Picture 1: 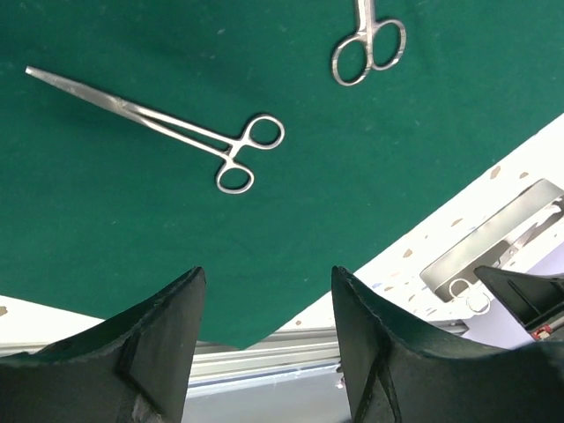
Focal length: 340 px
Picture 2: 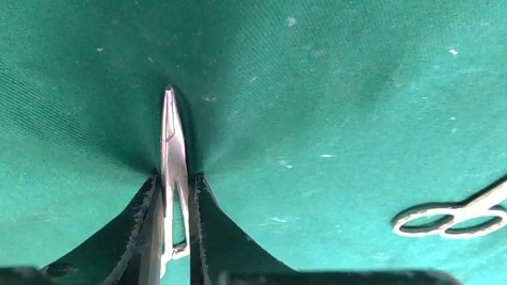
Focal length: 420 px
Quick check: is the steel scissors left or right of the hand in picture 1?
Right
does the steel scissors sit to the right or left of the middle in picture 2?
Left
